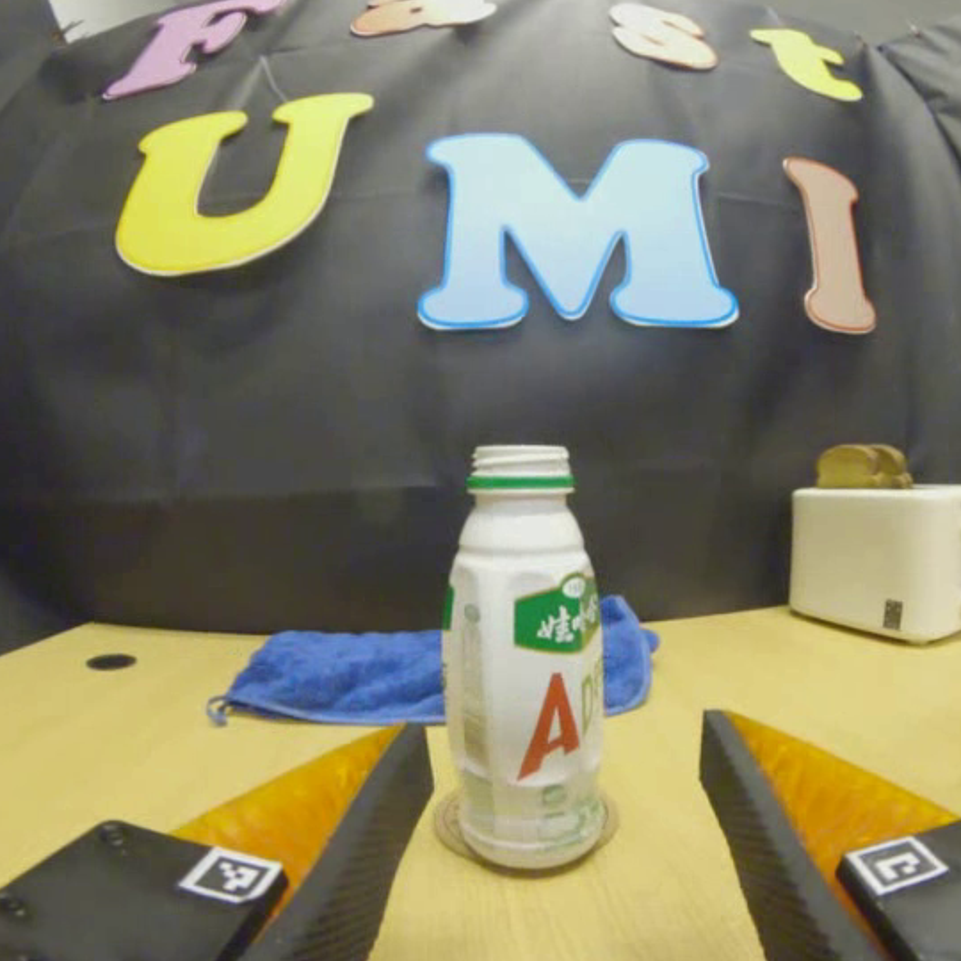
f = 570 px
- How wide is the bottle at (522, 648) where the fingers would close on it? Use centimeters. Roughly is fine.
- 6 centimeters
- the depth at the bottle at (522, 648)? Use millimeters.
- 185 millimeters
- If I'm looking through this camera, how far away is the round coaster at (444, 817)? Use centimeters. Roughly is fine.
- 24 centimeters
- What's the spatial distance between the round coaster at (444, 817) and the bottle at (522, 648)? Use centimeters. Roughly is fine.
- 15 centimeters
